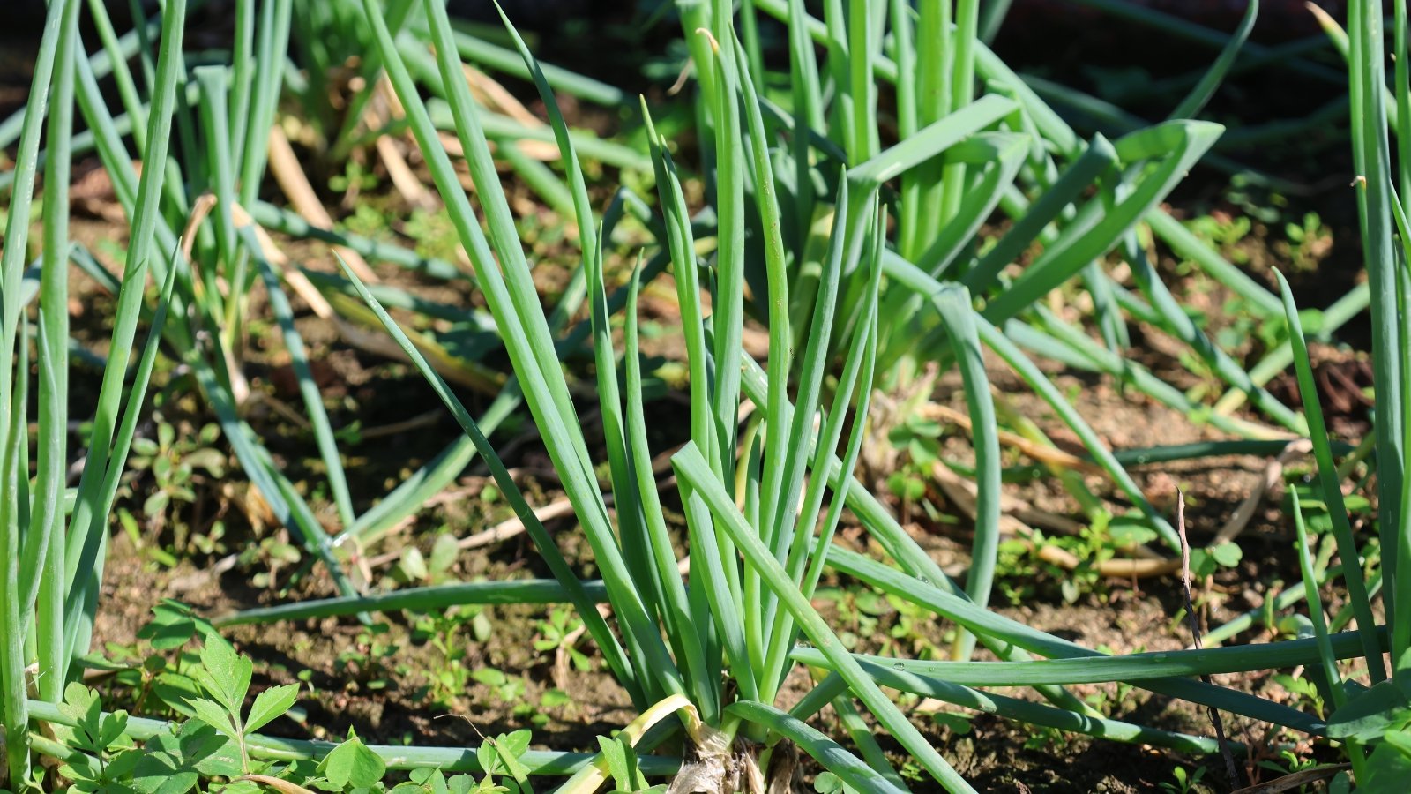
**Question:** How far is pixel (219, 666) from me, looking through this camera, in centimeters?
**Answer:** The camera is 68.9 centimeters from pixel (219, 666).

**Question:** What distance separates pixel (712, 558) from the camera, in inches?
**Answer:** About 27.2 inches from the camera.

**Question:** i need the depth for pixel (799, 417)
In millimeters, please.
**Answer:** That's 700 millimeters.

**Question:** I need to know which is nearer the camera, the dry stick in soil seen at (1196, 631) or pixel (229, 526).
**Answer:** The dry stick in soil seen at (1196, 631) is closer to the camera.

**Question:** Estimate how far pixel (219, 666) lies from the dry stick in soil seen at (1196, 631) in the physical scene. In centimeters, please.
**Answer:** They're about 37.3 centimeters apart.

